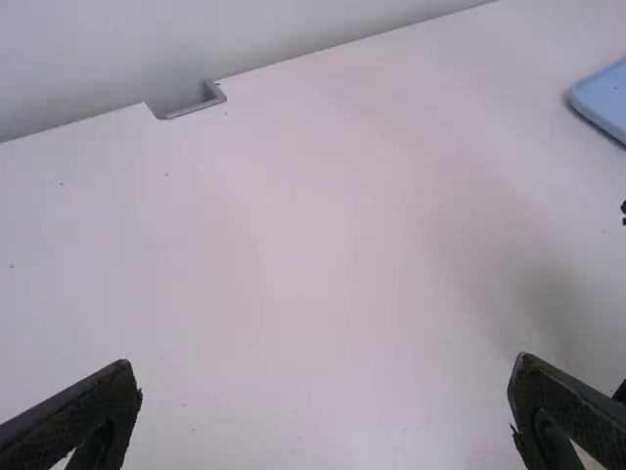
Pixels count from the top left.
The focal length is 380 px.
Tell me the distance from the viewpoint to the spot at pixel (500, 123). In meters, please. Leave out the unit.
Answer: 0.395
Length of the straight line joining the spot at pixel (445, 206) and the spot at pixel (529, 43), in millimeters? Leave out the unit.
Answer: 343
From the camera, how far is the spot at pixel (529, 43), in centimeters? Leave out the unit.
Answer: 50.3
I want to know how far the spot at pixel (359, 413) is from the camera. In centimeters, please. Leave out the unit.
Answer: 22.1
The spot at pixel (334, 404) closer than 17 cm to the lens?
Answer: no
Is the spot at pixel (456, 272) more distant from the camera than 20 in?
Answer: no
